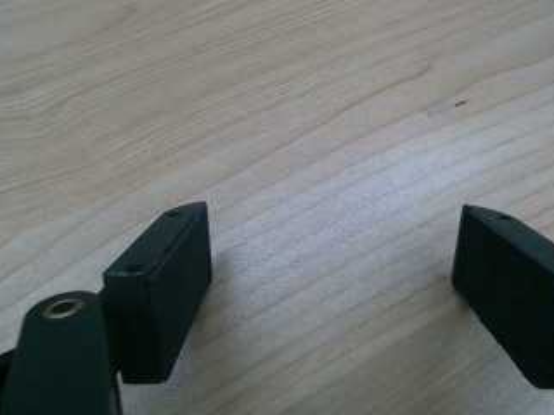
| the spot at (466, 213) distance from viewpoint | 8.2 centimetres |
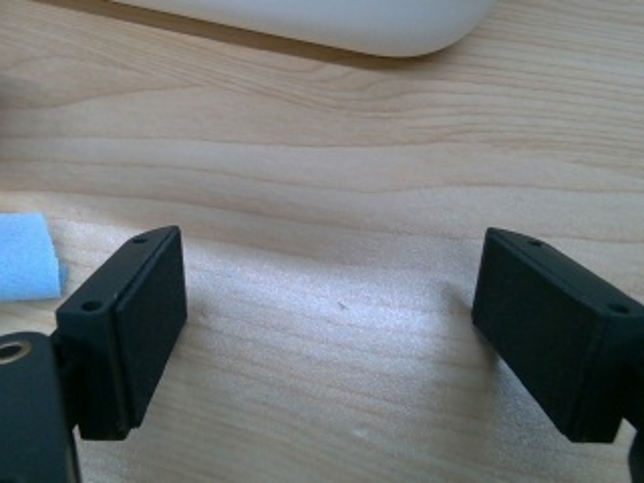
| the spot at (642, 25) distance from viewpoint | 16.4 centimetres |
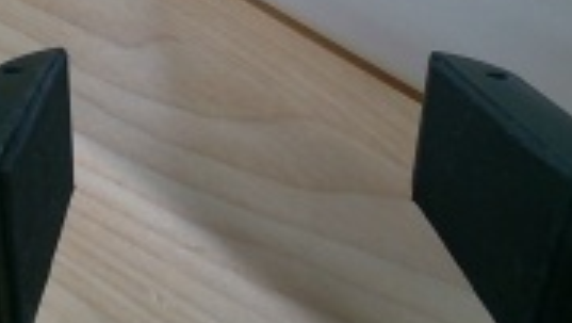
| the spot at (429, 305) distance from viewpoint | 19.1 centimetres |
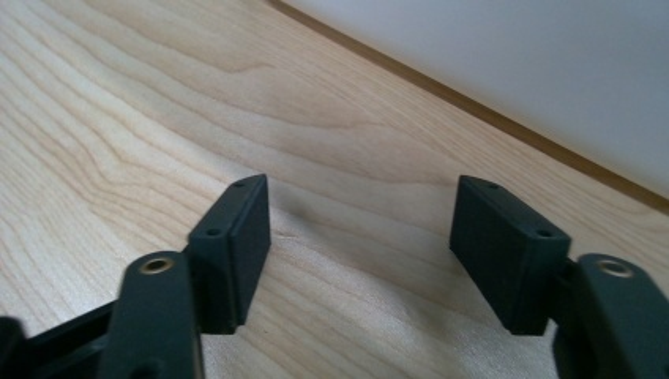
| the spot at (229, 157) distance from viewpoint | 12.1 centimetres |
